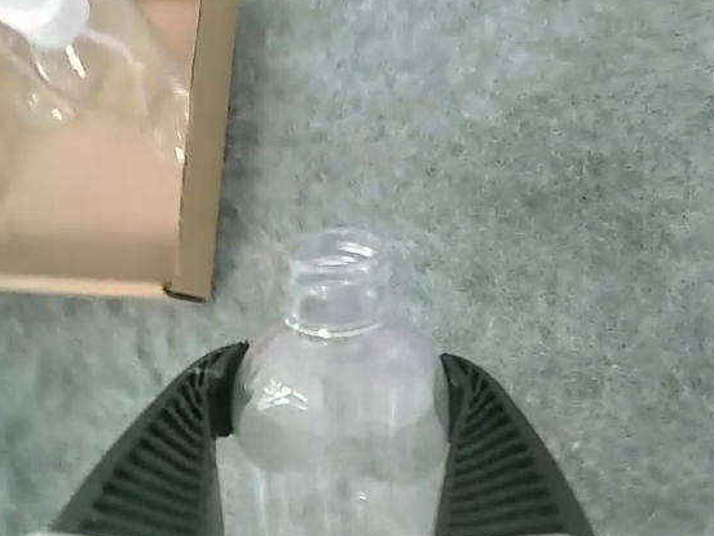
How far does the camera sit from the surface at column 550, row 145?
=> 284 mm
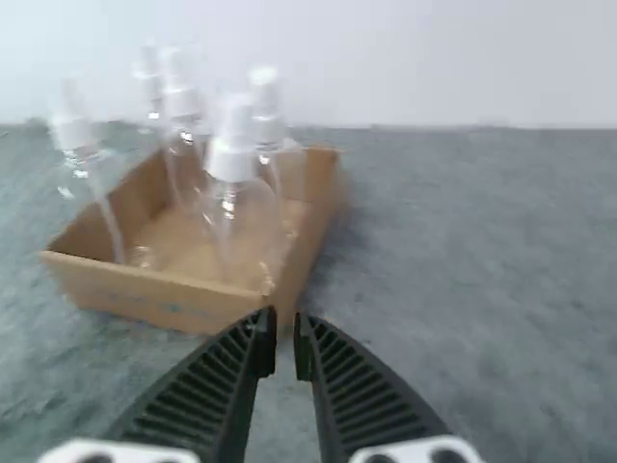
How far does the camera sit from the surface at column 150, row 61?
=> 320 mm
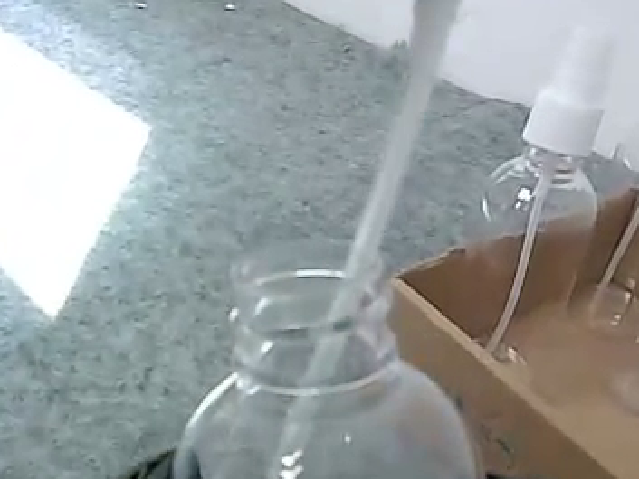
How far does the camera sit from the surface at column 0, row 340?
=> 349 mm
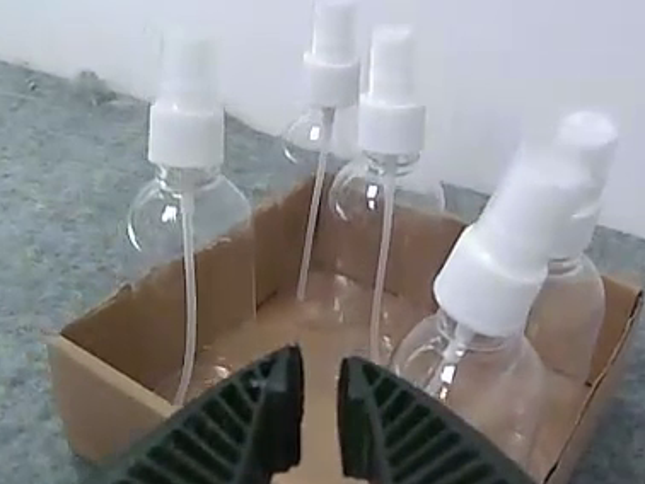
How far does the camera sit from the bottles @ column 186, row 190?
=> 261 mm
